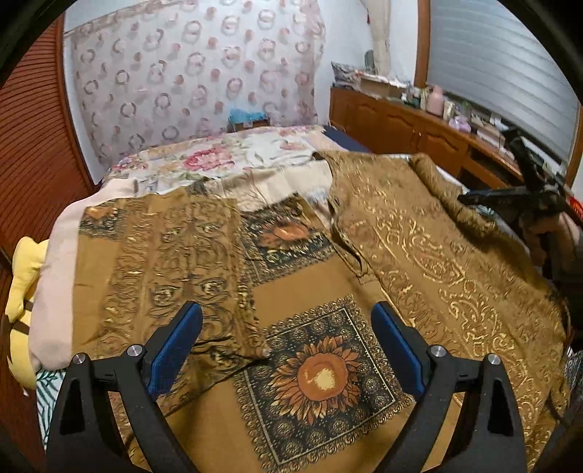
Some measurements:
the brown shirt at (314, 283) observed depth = 0.179 meters
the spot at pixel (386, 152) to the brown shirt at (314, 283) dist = 1.687 meters
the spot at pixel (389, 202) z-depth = 0.258 meters
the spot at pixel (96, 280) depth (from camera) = 0.150 meters
